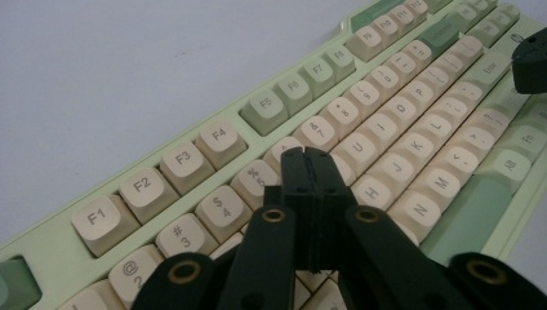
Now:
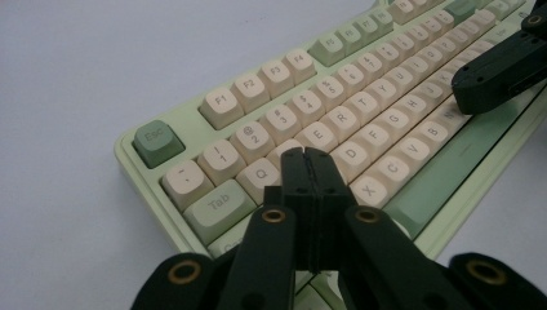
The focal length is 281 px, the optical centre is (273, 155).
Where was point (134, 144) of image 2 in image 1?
out of view
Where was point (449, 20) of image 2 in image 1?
[426, 53]
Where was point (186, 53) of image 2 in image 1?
[101, 103]
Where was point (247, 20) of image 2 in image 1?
[184, 50]
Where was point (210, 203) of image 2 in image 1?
out of view
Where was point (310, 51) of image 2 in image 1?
[242, 112]
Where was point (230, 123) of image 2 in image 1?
[115, 243]
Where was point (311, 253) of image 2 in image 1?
on the gripper
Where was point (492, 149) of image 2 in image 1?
hidden
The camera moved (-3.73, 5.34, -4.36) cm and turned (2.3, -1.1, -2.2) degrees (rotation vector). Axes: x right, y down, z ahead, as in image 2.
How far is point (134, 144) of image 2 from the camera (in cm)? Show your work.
Same point in image 1: out of view, so can't triangulate
Estimated depth ≈ 13.9 cm
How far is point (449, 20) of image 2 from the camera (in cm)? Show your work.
Same point in image 1: (426, 53)
Lens distortion: small
Without the rotation = (426, 53) rotated by (-2.3, 1.1, 2.2) degrees = (435, 71)
Disparity in y = 71 - 20 = 51 px
Pixels from centre = 71 - 155 = -84 px
Depth = (focal length · move down - pixels from centre · move ahead) / disparity = (281 · 5.34 - (-84) · (-4.36)) / 51 = (1500.54 - 366.24) / 51 = 1134.3 / 51 = 22.2 cm
